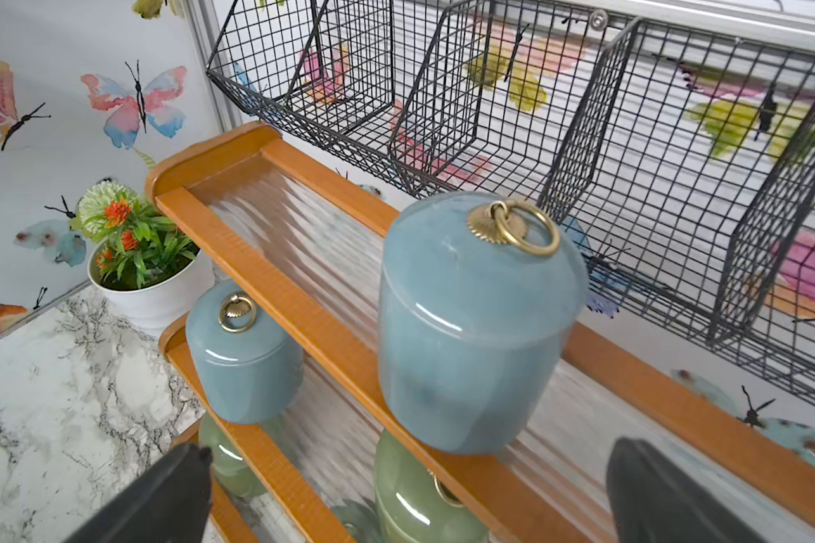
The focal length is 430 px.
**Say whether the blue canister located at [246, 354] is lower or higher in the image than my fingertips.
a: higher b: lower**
a

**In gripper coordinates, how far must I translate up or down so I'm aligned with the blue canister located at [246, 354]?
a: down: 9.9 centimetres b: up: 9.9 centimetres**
a

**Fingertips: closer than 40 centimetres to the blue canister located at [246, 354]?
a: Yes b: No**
a

